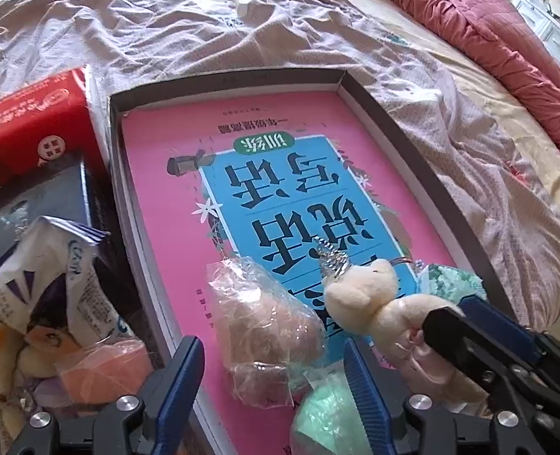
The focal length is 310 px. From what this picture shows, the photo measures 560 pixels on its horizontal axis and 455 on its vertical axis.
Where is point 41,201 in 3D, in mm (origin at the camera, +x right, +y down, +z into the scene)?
(-120, -17, 124)

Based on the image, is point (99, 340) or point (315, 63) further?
point (315, 63)

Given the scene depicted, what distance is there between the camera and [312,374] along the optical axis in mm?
133

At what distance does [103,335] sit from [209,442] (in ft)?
0.221

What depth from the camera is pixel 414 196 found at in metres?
0.254

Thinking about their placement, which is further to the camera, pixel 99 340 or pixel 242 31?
pixel 242 31

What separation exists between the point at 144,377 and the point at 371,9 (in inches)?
29.83

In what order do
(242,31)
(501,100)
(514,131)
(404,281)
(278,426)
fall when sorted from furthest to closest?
(501,100)
(514,131)
(242,31)
(404,281)
(278,426)

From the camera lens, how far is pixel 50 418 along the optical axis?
5.6 cm

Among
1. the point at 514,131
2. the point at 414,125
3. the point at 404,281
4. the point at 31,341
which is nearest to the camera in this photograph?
the point at 31,341

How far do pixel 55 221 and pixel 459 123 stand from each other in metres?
0.418

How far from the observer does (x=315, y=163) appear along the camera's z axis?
0.243 metres

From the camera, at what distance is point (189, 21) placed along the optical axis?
1.130 feet

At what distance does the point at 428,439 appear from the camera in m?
0.056

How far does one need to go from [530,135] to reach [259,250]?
0.581 meters

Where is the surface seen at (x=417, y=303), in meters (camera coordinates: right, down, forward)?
(0.065, 0.034, 0.134)

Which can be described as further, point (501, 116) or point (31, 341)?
point (501, 116)

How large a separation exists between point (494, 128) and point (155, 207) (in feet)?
1.485

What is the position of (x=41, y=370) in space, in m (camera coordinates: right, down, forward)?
(-0.120, 0.068, 0.109)

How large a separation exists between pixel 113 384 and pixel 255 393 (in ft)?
0.210

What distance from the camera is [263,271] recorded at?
0.157m

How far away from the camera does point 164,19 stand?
343 millimetres

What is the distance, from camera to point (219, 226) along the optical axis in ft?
0.643
